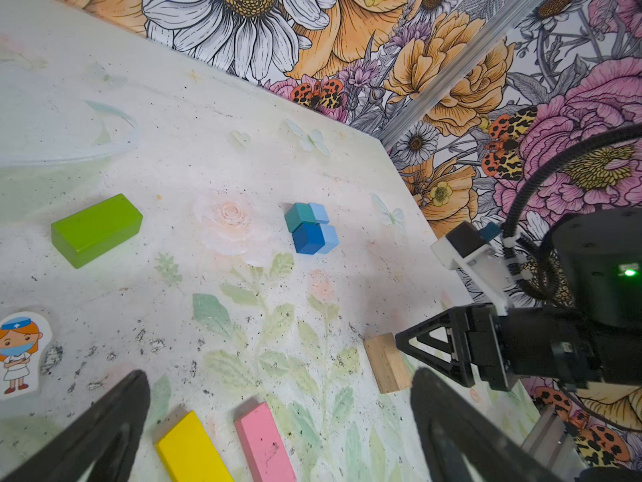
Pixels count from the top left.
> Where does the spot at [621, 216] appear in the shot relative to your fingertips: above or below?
Above.
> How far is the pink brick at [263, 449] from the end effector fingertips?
Around 17.3 cm.
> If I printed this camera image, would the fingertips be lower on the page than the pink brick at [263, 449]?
No.
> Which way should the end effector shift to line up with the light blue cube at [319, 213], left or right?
Right.
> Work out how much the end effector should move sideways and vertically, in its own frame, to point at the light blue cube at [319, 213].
Right 6.1 cm; down 7.2 cm.
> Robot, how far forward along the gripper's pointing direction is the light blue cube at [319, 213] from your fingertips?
Around 31.5 cm.
